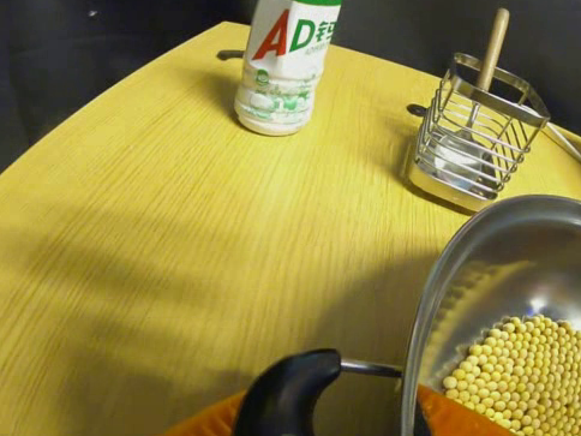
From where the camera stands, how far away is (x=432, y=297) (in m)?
0.126

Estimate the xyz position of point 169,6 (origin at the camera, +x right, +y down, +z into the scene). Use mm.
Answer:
(-209, -389, 521)

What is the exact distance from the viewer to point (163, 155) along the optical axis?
0.844ft

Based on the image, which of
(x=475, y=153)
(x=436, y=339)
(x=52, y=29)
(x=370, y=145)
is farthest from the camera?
(x=52, y=29)

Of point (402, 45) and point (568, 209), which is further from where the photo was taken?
point (402, 45)

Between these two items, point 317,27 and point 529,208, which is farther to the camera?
point 317,27

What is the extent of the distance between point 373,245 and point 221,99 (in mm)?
206

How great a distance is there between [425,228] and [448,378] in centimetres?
12.4

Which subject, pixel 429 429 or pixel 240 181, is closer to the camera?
pixel 429 429

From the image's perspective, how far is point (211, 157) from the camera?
0.869ft

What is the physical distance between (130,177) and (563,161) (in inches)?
19.70

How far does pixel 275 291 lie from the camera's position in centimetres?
19.4

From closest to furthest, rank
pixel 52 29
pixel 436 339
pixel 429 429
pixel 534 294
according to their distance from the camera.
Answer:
pixel 429 429 → pixel 436 339 → pixel 534 294 → pixel 52 29

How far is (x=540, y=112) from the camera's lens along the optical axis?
0.232 metres

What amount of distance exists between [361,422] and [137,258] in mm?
143

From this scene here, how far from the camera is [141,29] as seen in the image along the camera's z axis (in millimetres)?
546

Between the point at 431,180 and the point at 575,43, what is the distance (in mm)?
549

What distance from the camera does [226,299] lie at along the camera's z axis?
18.5cm

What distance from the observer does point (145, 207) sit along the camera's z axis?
219mm

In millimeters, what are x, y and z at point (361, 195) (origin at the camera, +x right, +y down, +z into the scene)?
(50, -18, 268)

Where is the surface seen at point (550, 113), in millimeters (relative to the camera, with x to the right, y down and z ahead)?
(492, -233, 590)

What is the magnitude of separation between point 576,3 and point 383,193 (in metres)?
0.593

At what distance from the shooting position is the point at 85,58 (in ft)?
1.833
